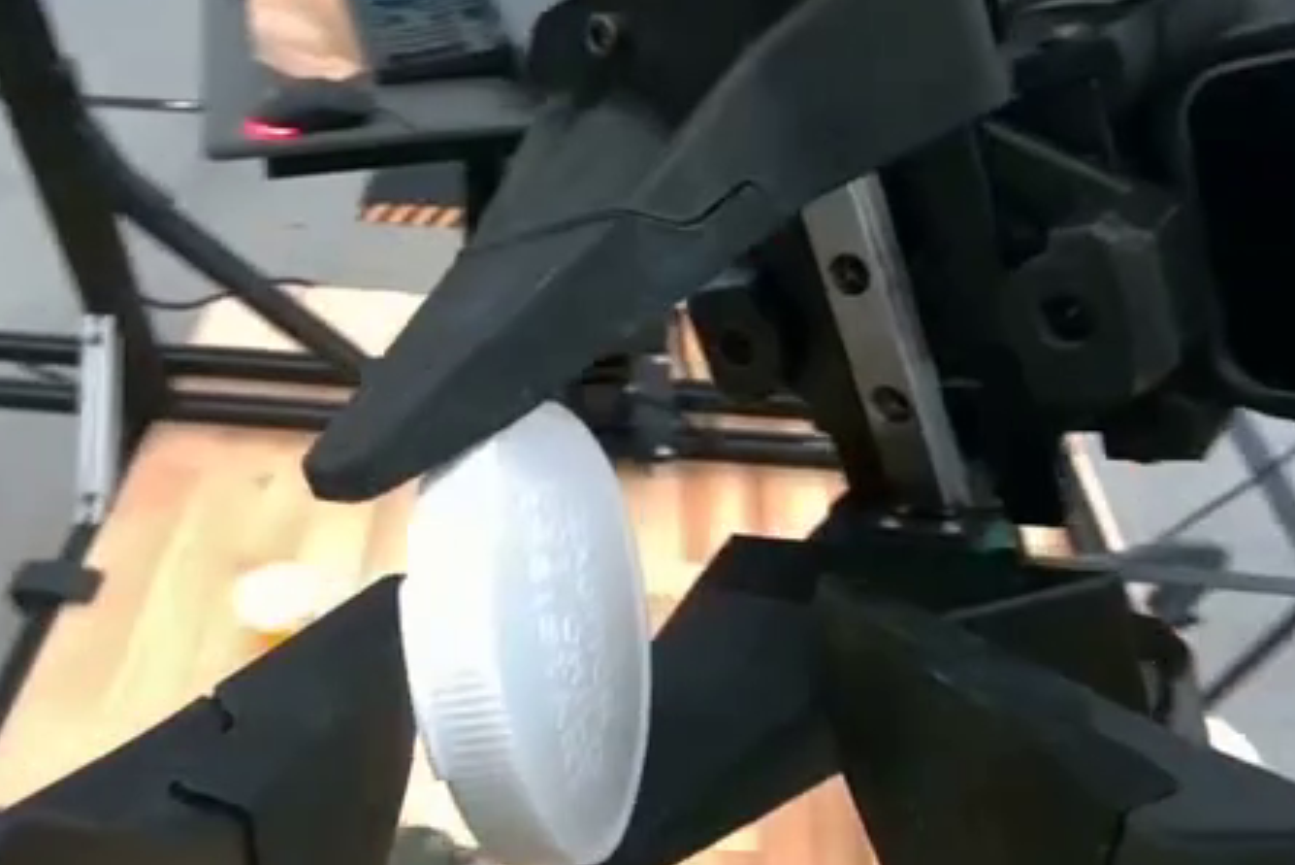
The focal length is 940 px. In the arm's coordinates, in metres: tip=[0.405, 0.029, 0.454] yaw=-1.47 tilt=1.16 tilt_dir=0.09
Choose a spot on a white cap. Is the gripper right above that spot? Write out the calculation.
White cap: at (525, 621)
Spot straight below the gripper: (630, 608)
Offset right in the image ≈ -0.012 m
Offset up in the image ≈ -0.018 m
Image right, in the arm's axes = (cos(yaw), sin(yaw)) = (cos(-1.47), sin(-1.47)) = (0.101, -0.995)
Image up, in the arm's axes = (-sin(yaw), cos(yaw)) = (0.995, 0.101)
Move = offset right · image right + offset up · image up = -0.012 · (0.101, -0.995) + (-0.018) · (0.995, 0.101) = (-0.019, 0.010) m
New position = tip + move = (0.405, 0.029) + (-0.019, 0.010) = (0.386, 0.039) m
Distance to move = √((-0.019)² + 0.010²) = 0.021 m
Lined up (within 0.02 m)? 0.021 ≥ 0.02, so no
